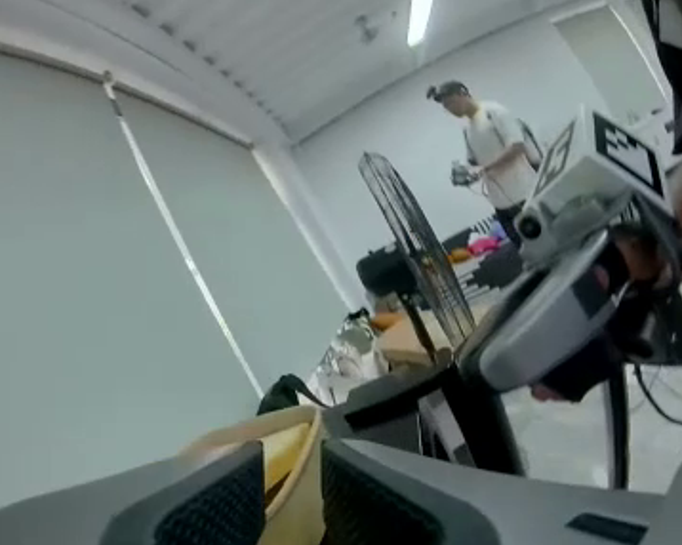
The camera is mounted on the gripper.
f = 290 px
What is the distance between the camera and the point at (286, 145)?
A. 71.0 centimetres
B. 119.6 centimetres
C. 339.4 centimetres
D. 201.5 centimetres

C

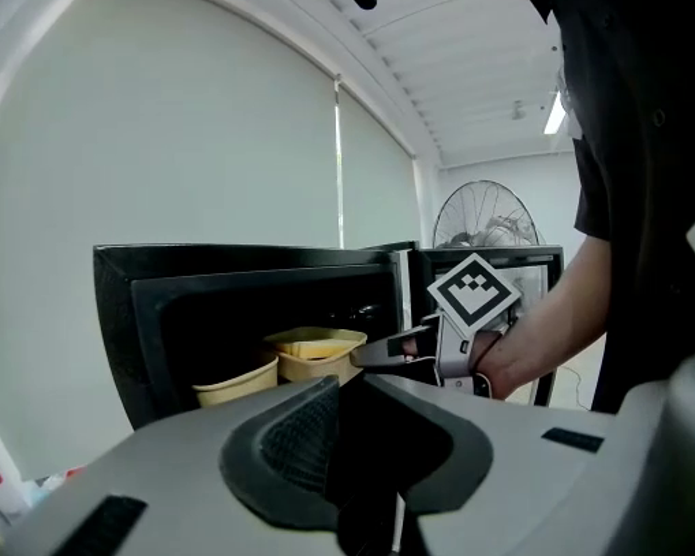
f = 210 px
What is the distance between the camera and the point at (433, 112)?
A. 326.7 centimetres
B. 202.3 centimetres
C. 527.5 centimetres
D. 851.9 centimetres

B

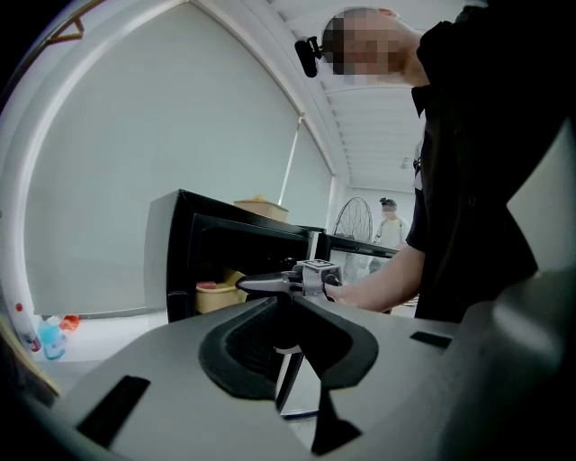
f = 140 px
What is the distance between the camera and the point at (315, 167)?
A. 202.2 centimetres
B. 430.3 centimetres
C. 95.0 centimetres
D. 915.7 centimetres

A

